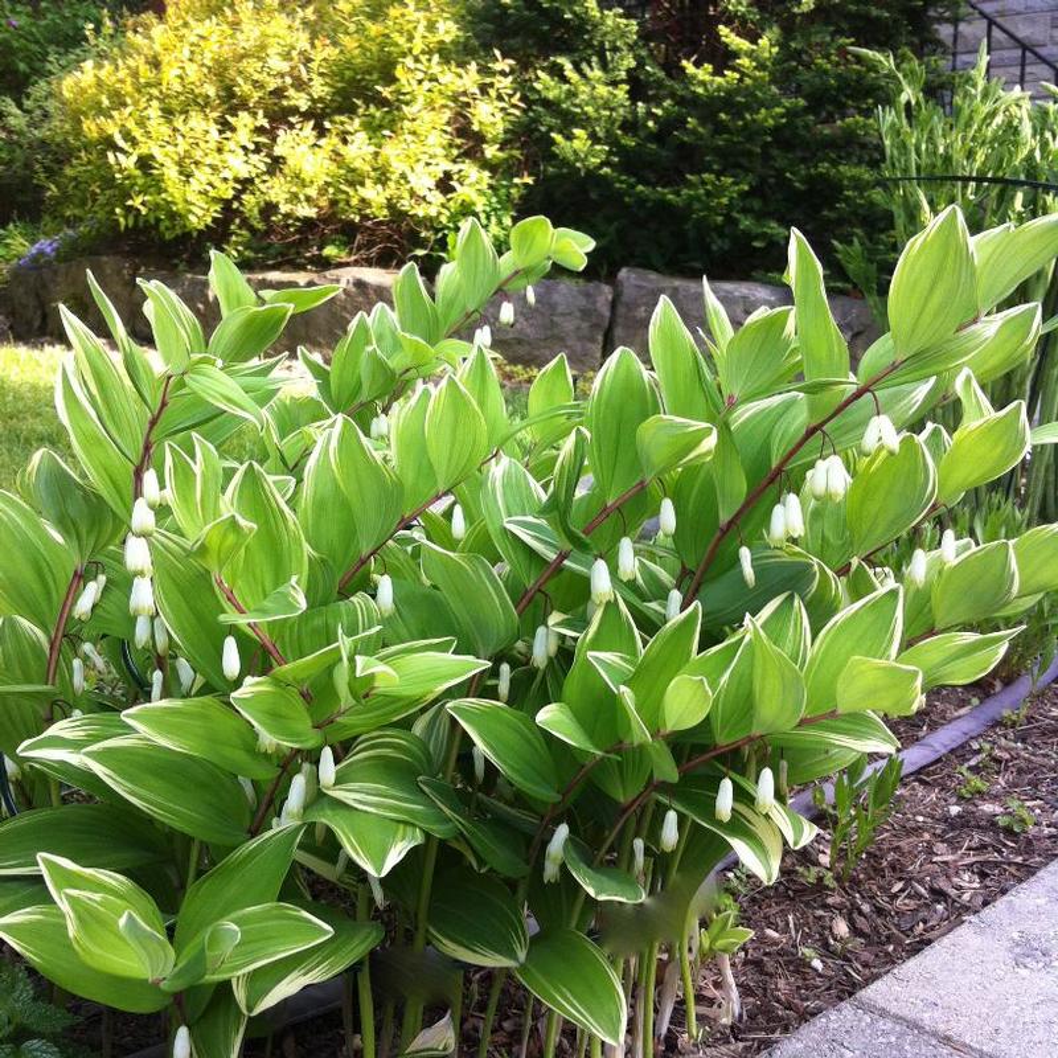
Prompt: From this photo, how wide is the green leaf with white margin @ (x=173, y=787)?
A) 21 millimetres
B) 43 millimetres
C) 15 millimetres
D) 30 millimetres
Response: B)

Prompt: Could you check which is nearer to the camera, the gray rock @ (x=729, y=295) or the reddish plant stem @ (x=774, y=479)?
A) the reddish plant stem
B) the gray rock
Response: A)

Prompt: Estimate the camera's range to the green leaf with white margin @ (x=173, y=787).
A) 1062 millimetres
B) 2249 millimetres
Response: A)

